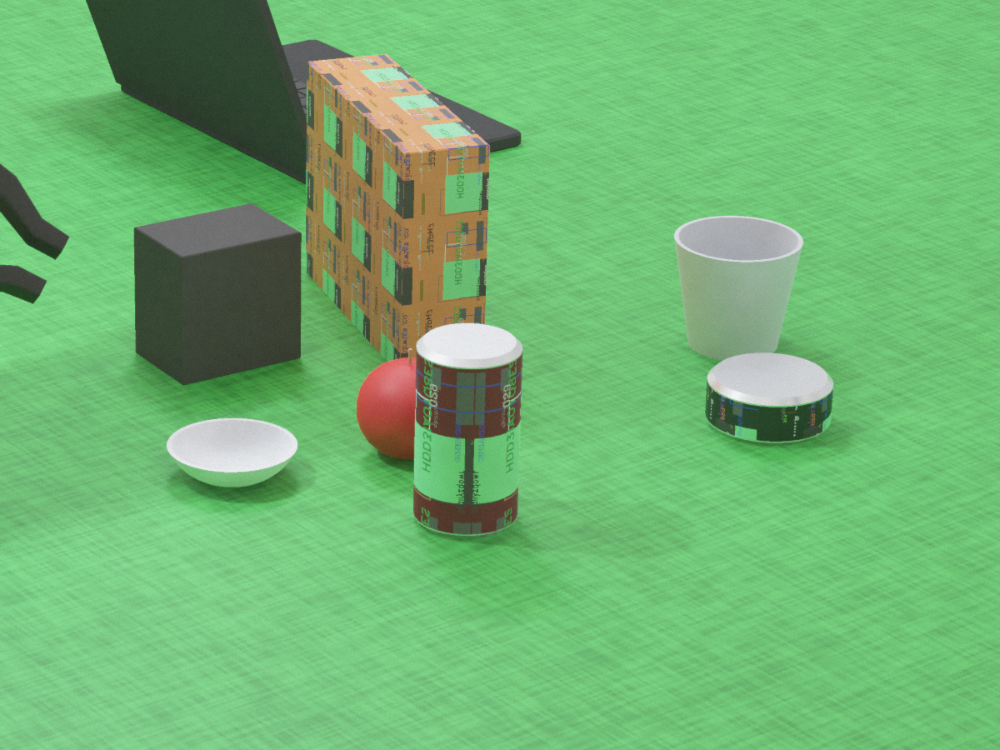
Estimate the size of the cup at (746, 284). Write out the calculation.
Actual span ≈ 7.9 cm
Edges: (681, 293), (794, 278)
Span in pixels = √((794 - 681)² + (293 - 278)²) = 114 px
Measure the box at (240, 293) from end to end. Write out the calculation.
Actual span ≈ 11.4 cm
Edges: (135, 295), (300, 292)
Span in pixels = √((300 - 135)² + (295 - 292)²) = 165 px
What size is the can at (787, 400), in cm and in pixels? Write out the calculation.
Actual span ≈ 8.5 cm
Edges: (706, 395), (832, 403)
Span in pixels = √((832 - 706)² + (403 - 395)²) = 126 px
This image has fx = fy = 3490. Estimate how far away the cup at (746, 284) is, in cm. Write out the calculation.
Distance = focal length · actual span / span in pixels = 3490 · 7.9 / 114 = 241.9 cm
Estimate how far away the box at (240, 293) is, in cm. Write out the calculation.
Distance = focal length · actual span / span in pixels = 3490 · 11.4 / 165 = 241.1 cm
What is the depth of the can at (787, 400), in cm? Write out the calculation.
Distance = focal length · actual span / span in pixels = 3490 · 8.5 / 126 = 235.4 cm
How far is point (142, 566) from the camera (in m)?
2.137
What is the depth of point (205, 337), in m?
2.390
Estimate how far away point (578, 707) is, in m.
1.987
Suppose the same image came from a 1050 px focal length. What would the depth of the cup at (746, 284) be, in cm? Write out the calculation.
Distance = focal length · actual span / span in pixels = 1050 · 7.9 / 114 = 72.8 cm
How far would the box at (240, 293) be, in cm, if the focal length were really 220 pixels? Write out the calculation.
Distance = focal length · actual span / span in pixels = 220 · 11.4 / 165 = 15.2 cm
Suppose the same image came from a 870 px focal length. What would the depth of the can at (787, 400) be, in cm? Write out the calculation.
Distance = focal length · actual span / span in pixels = 870 · 8.5 / 126 = 58.7 cm
